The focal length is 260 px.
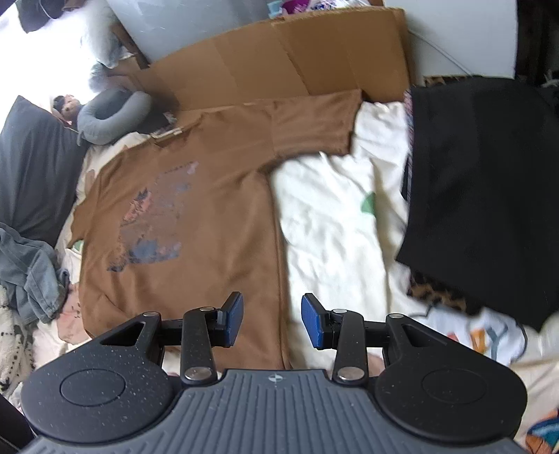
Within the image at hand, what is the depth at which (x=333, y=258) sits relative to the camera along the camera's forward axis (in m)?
0.315

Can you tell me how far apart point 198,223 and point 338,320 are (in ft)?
1.231

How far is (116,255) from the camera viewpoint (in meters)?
0.483

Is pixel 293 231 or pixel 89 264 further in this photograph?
pixel 89 264

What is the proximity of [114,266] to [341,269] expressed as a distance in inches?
17.56

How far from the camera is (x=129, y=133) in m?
0.685

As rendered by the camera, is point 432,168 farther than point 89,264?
No

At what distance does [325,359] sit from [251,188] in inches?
11.25

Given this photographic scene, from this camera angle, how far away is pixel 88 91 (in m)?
0.694

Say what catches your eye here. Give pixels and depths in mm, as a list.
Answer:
- black garment (489, 182): 187 mm
- bare sheet (335, 217): 349 mm

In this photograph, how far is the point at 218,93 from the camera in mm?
614

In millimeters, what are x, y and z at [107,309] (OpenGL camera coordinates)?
(-298, -128, -374)

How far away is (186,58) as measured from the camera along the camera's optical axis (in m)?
0.526

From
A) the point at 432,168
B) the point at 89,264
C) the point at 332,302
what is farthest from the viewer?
the point at 89,264

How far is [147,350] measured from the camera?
66 mm

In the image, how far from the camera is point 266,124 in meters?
0.516

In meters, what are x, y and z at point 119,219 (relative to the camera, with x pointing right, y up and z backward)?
(-0.382, 0.041, -0.550)

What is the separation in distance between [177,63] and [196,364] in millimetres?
745
